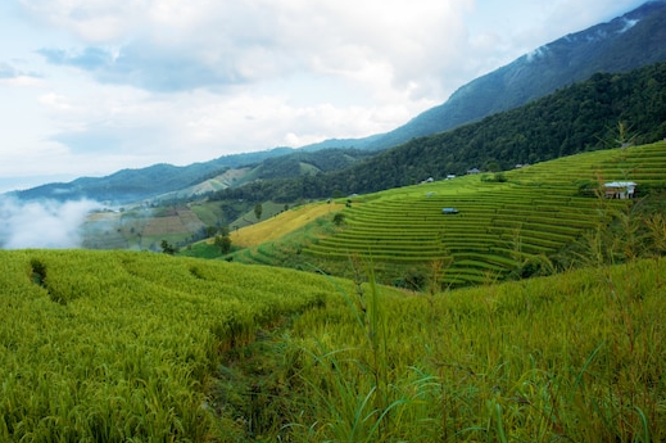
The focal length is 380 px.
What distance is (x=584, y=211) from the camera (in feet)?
143

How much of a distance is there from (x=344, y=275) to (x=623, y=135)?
135 feet

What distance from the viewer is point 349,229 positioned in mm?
65677

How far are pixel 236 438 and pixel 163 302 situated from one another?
436cm

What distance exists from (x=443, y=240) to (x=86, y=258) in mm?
46268

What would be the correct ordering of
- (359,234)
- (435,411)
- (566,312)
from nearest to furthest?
(435,411), (566,312), (359,234)

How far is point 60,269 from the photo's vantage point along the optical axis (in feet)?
26.9

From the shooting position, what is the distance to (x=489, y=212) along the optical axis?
185 feet

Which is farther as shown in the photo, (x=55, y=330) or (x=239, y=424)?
(x=55, y=330)

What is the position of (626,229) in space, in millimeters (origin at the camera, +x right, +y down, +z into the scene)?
(1691, 48, 2216)

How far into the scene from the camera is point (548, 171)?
2793 inches

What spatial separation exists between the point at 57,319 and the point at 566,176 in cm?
6962

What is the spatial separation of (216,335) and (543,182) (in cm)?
6833

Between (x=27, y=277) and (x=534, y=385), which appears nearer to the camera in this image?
(x=534, y=385)

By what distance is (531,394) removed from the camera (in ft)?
8.10

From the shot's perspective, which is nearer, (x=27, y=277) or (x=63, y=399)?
(x=63, y=399)

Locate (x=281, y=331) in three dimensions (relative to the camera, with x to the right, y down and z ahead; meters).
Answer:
(-0.86, 1.86, 6.29)

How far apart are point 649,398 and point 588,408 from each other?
32 cm

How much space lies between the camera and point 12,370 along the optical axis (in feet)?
11.1

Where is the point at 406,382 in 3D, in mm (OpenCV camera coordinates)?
(631, 1391, 3251)

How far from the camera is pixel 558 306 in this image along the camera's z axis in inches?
221

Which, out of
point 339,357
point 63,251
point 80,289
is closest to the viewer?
point 339,357

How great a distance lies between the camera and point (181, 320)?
5.73 m
